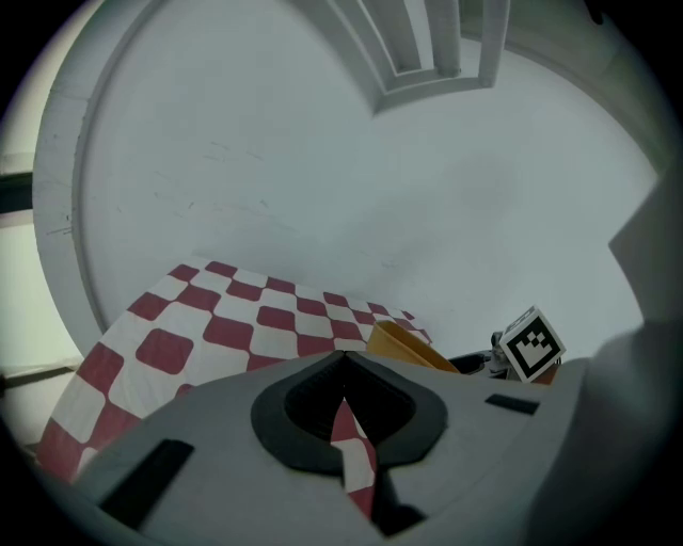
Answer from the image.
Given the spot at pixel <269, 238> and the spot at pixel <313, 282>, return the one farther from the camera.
the spot at pixel <313, 282>

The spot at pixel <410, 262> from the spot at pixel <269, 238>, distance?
59.1 cm

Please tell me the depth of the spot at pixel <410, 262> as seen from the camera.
66.2 cm

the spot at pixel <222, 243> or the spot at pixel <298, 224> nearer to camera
the spot at pixel <222, 243>

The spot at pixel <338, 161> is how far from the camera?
65.8 cm

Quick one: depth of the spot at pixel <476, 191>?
49.9 cm

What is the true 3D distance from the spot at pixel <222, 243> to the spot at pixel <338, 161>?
59.9 cm

